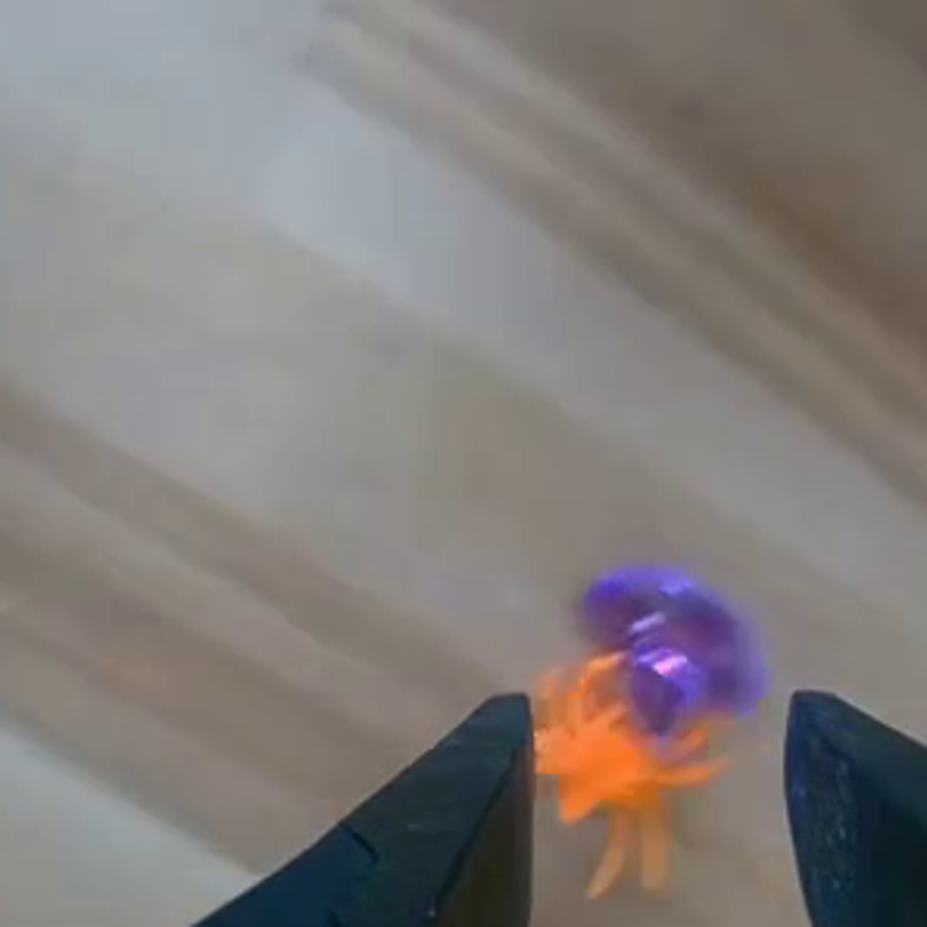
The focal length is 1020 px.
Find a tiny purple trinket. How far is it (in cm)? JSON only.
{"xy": [660, 619], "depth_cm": 12.4}
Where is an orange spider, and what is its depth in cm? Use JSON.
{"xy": [610, 766], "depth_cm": 13.3}
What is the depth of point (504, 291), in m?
0.11
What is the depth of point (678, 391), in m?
0.11
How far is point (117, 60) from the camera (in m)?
0.11
